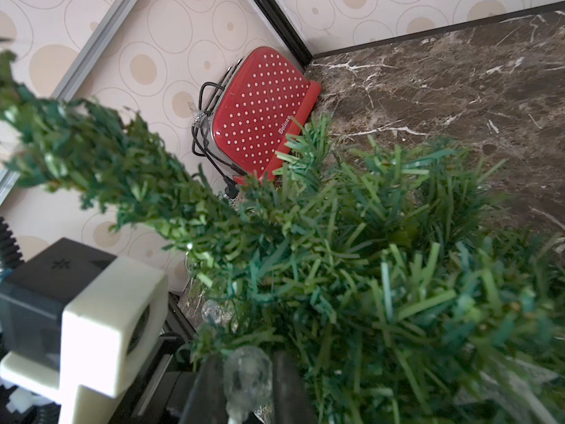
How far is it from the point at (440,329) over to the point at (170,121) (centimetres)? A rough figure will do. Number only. 69
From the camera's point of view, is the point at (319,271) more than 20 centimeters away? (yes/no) no
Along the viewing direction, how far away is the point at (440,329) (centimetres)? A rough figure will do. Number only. 10
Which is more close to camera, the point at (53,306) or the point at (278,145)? point at (53,306)
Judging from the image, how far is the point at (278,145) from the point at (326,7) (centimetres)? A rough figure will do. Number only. 33
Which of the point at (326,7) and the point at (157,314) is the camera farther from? point at (326,7)
